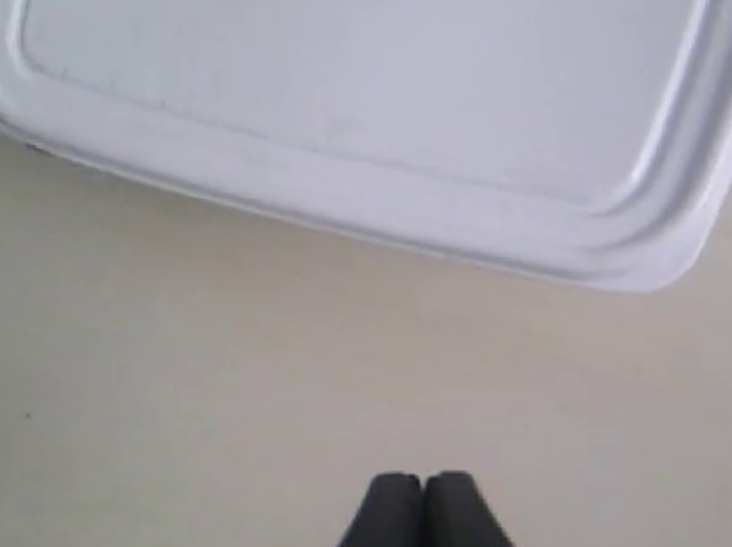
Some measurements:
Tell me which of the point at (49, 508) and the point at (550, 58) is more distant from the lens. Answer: The point at (49, 508).
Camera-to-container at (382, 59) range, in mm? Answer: Approx. 208 millimeters.
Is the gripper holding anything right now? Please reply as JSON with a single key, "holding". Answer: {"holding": "no"}
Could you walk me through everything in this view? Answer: A pale, whitish object with rounded corners and a raised rim fills the upper part of the view, running off the top edge. It sits on a plain beige surface with a tiny dark speck towards the left. At the bottom, the dark tips of the gripper poke into the frame, close together.
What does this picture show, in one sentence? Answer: It shows a close view of a whitish, round-cornered tray or lid on a beige surface, with dark gripper tips at the bottom edge.
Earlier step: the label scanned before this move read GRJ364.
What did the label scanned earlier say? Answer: It read GRJ364.
